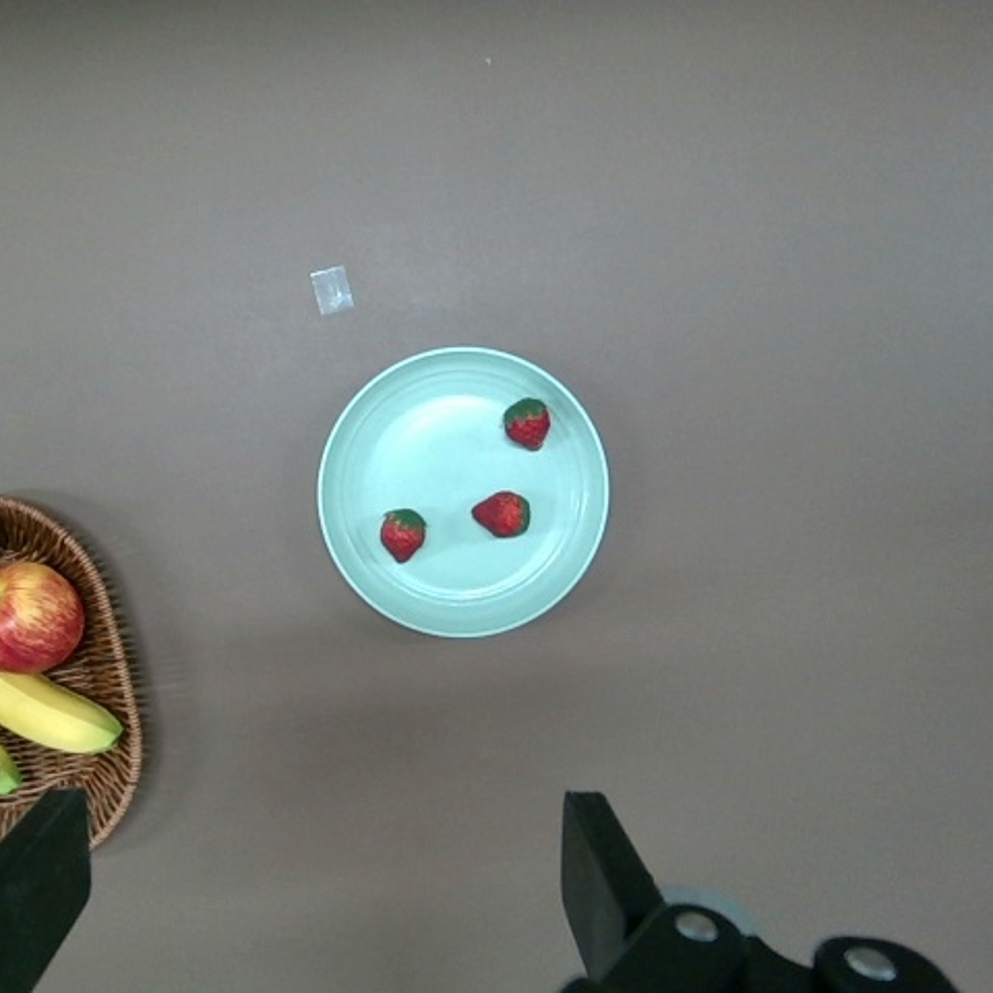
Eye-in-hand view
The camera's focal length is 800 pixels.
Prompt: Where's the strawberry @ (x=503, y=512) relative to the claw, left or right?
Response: right

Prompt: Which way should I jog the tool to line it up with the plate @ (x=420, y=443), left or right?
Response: right

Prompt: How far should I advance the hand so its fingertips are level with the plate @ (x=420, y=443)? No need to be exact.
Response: about 41 cm

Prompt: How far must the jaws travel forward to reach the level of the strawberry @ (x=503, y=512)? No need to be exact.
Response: about 38 cm

